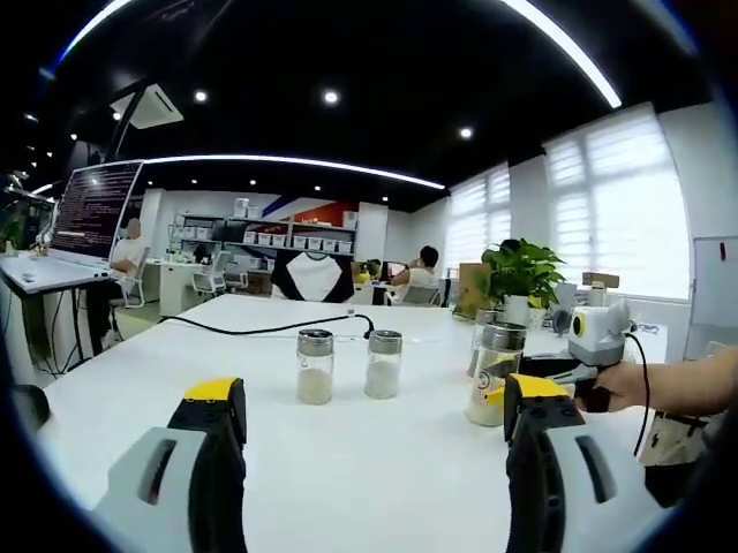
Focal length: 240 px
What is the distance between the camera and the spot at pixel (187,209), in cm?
419.9 centimetres
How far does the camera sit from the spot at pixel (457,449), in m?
0.187 metres
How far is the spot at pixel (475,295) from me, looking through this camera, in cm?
95.7 centimetres
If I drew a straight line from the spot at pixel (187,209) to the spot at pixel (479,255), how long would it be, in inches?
240.0 inches
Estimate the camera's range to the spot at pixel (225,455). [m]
0.051 metres
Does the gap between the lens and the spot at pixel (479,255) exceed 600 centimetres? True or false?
False
